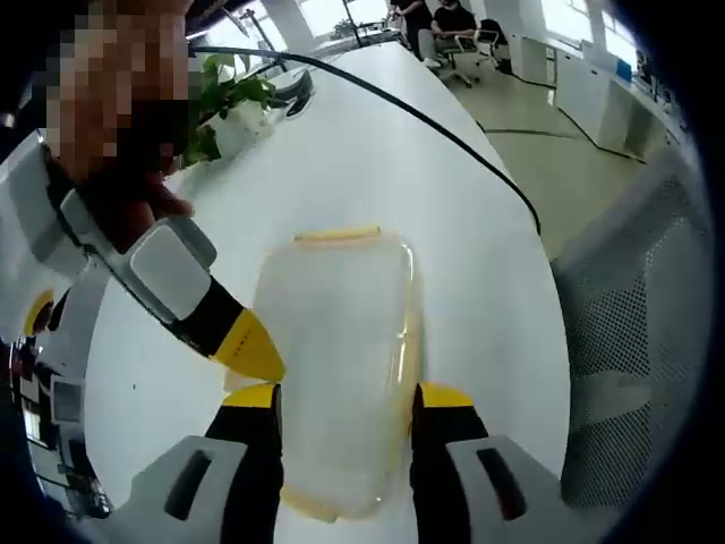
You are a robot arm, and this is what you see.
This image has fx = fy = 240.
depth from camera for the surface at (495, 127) Its depth is about 148.8 cm.
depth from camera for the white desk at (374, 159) Its depth is about 32.0 cm.
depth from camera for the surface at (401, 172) Its depth is about 28.8 cm.
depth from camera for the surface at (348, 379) Its depth is about 18.7 cm.
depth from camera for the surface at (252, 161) Its depth is about 46.4 cm.
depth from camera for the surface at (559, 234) Its depth is about 96.2 cm.
